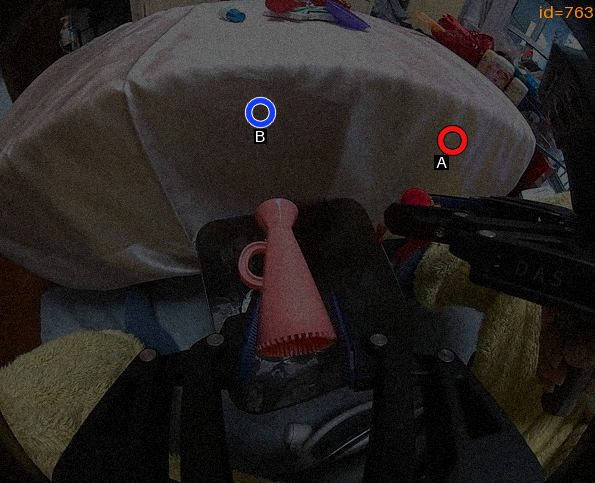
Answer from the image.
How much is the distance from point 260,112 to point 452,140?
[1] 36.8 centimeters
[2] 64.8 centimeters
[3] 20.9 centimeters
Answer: 3
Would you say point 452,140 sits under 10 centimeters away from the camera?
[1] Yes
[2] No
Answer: 2
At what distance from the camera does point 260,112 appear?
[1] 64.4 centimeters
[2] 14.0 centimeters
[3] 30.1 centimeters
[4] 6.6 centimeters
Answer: 2
